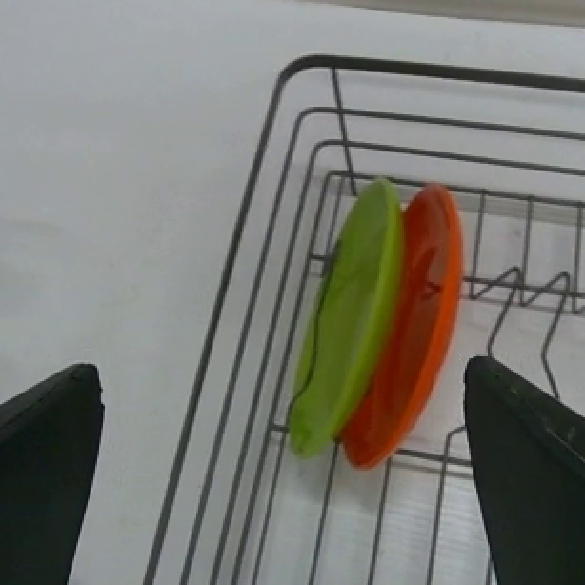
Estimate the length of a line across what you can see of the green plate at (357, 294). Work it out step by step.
Actual size ≈ 13.6 cm
Opposite edges: (309, 454), (392, 187)
Size in the image = sqrt((392 - 309)^2 + (454 - 187)^2) = 280 px
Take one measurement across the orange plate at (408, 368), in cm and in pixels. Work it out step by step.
Actual size ≈ 13.3 cm
Opposite edges: (374, 465), (450, 195)
Size in the image = sqrt((450 - 374)^2 + (465 - 195)^2) = 280 px
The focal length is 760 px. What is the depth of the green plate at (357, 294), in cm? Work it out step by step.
Depth = focal length * actual size / size in the image = 760 * 13.6 / 280 = 36.9 cm
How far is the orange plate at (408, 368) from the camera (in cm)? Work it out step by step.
Depth = focal length * actual size / size in the image = 760 * 13.3 / 280 = 36.1 cm
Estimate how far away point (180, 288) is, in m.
0.495
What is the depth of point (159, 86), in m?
0.563
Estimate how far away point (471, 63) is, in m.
0.540
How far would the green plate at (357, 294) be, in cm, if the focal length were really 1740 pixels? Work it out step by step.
Depth = focal length * actual size / size in the image = 1740 * 13.6 / 280 = 84.5 cm
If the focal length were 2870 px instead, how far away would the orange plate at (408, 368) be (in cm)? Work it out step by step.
Depth = focal length * actual size / size in the image = 2870 * 13.3 / 280 = 136.3 cm
